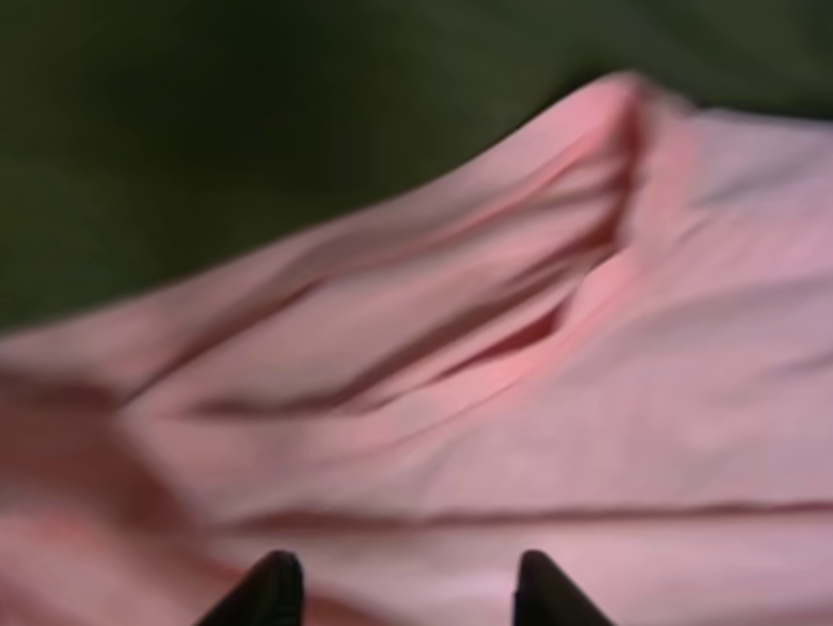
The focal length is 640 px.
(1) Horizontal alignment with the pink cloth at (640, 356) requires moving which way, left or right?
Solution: The pink cloth at (640, 356)? right.
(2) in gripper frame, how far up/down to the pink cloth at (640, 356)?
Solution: It's 0.042 m down.
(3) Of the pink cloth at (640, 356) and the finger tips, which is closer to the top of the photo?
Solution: The pink cloth at (640, 356) is nearer the top of the photo than the finger tips.
